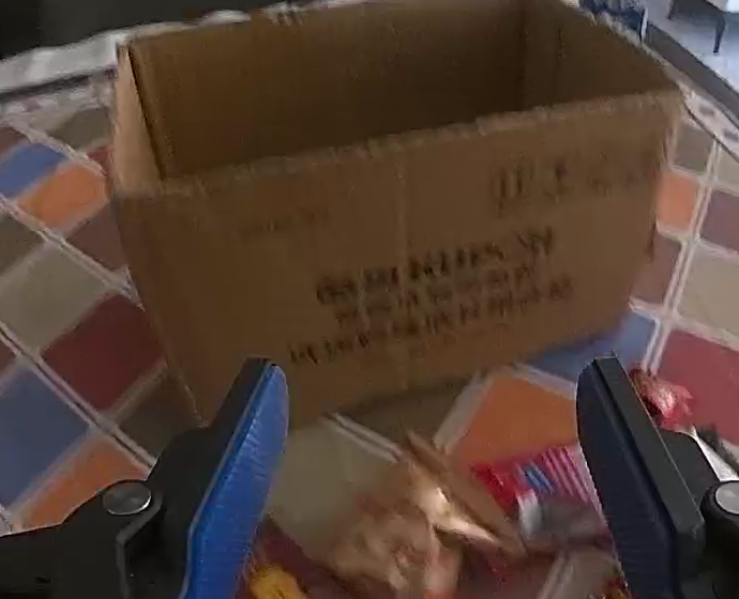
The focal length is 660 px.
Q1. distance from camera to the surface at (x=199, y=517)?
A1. Roughly 8.2 cm.

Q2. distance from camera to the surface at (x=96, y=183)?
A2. Roughly 46.5 cm.

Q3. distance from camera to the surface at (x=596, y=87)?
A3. Roughly 30.1 cm.

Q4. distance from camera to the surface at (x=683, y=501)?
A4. Roughly 7.6 cm.

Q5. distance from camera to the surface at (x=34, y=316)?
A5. Roughly 37.2 cm.

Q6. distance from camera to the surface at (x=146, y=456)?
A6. Roughly 30.4 cm.

